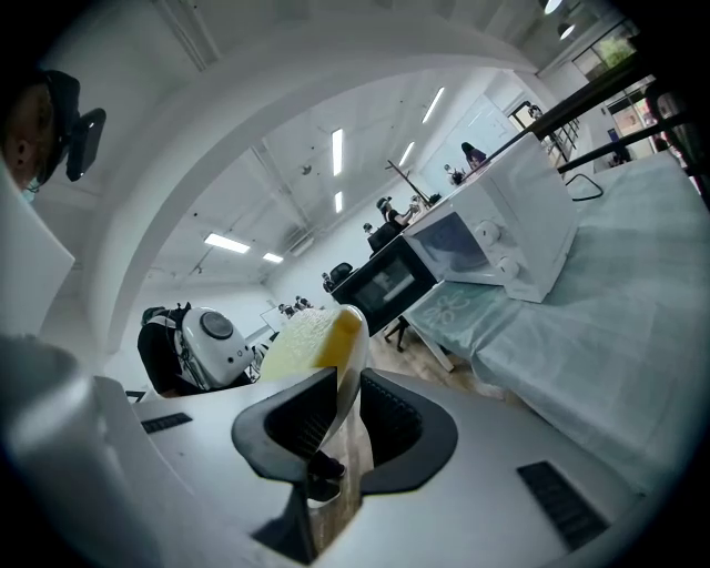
[request] Could you check which is nearer to the camera, the spot at (296, 174) or the spot at (284, 138)?
[reply] spot at (284, 138)
[request] Locate a white microwave and estimate the distance from the camera (cm).
[reply] (488, 239), 22.5cm
[request] What's the spatial distance between the spot at (393, 226) and the spot at (264, 206) in cm?
[reply] 309.6
